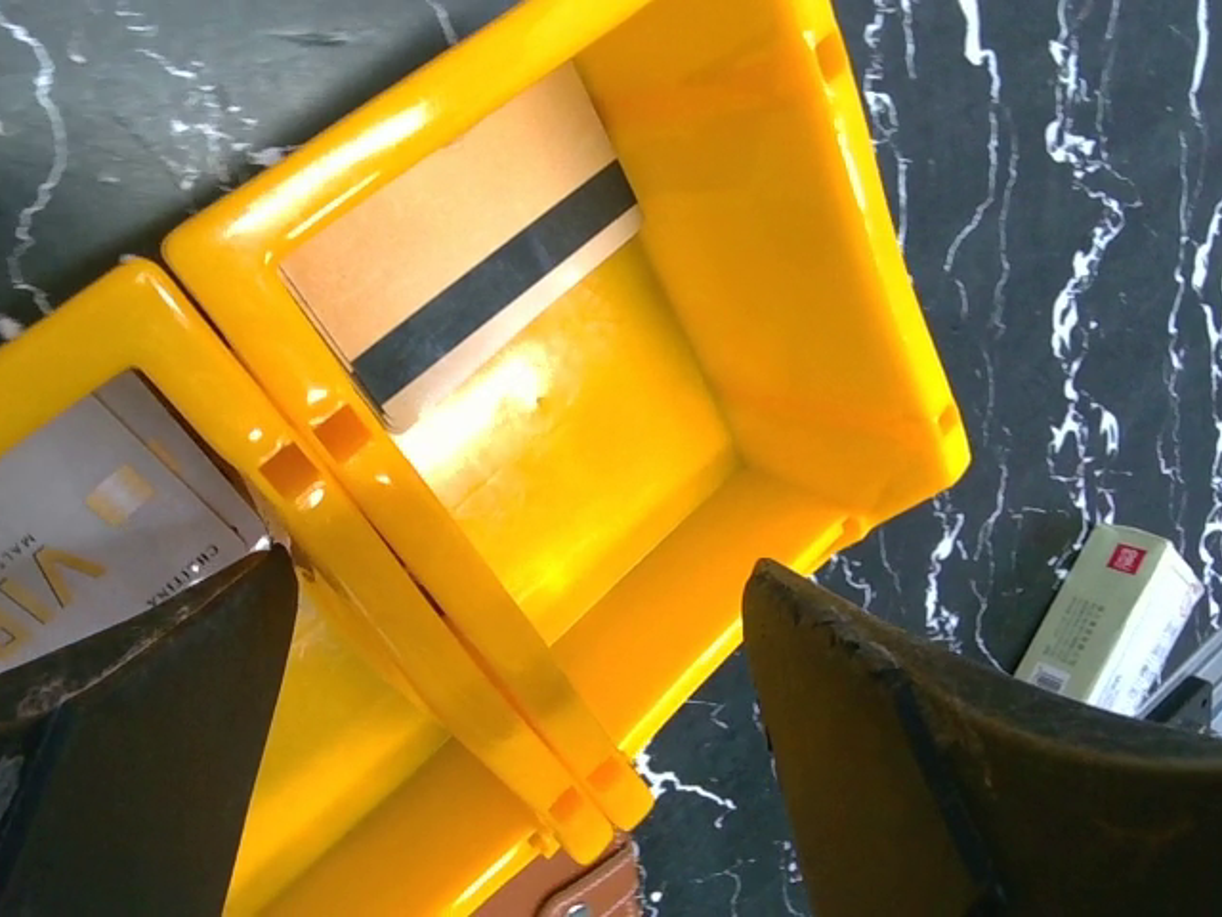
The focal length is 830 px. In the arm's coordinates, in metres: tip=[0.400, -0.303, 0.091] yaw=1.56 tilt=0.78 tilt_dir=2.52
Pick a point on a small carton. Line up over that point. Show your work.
Small carton: pixel (1127, 597)
Going straight down, the gripper lands at: (512, 564)
Offset right in the image ≈ 0.336 m
Offset up in the image ≈ -0.093 m
Image right, in the arm's axes = (cos(yaw), sin(yaw)) = (cos(1.56), sin(1.56)) = (0.011, 1.000)
Image up, in the arm's axes = (-sin(yaw), cos(yaw)) = (-1.000, 0.011)
Move = offset right × image right + offset up × image up = 0.336 × (0.011, 1.000) + (-0.093) × (-1.000, 0.011) = (0.097, 0.335) m
Goal = tip + move = (0.400, -0.303) + (0.097, 0.335) = (0.497, 0.032) m
Length of the move = √(0.097² + 0.335²) = 0.349 m
Lined up to begin with (within 0.02 m)? 0.349 ≥ 0.02, so no
